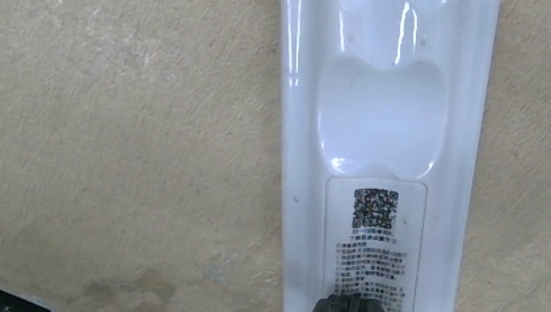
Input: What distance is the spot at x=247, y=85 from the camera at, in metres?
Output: 0.154
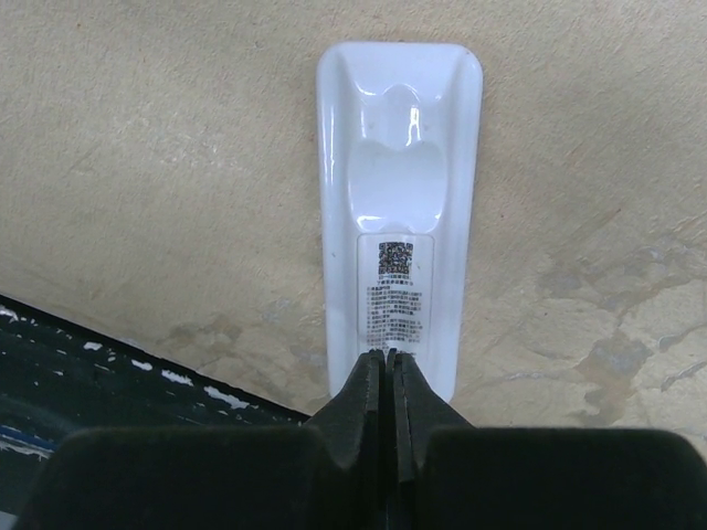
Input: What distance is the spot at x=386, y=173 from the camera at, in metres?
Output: 0.146
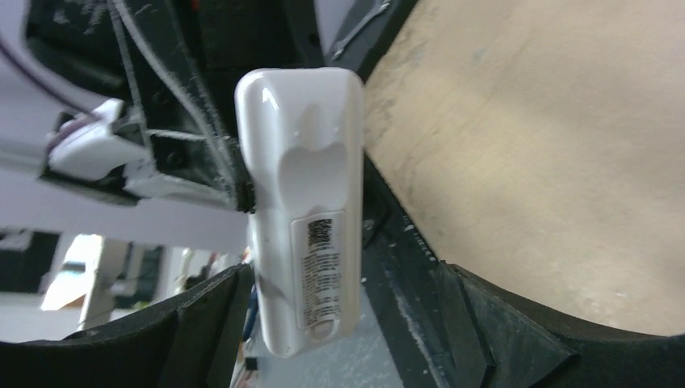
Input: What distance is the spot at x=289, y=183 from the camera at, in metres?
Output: 0.130
